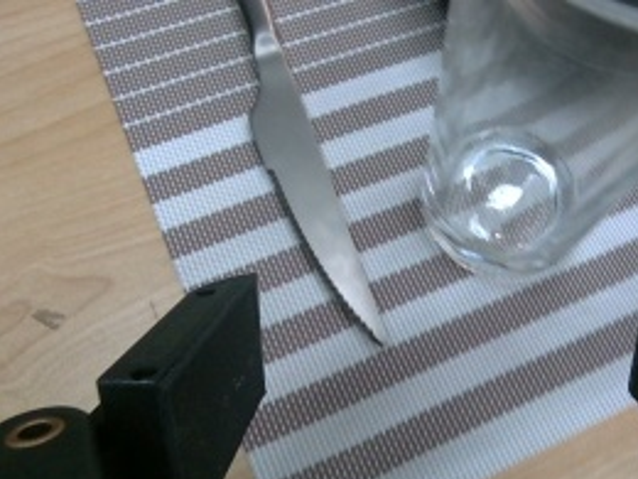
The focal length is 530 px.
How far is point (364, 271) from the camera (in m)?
0.176
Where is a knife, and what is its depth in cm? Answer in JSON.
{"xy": [310, 173], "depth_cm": 18.6}
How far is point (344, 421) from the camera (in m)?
0.163
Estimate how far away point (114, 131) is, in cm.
19.2
